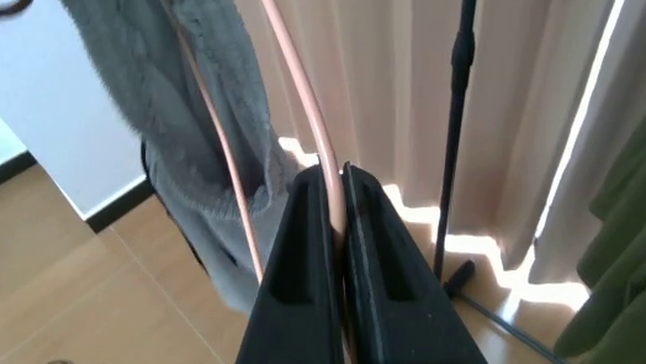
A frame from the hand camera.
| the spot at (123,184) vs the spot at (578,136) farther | the spot at (123,184) |
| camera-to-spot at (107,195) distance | 1.74 m |
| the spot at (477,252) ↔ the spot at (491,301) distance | 0.15 m |
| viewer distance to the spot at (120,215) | 1.74 m |
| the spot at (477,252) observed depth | 1.17 m |
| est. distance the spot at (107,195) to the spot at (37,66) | 0.61 m |
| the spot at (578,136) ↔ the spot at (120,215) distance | 1.71 m |
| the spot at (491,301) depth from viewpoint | 1.07 m |
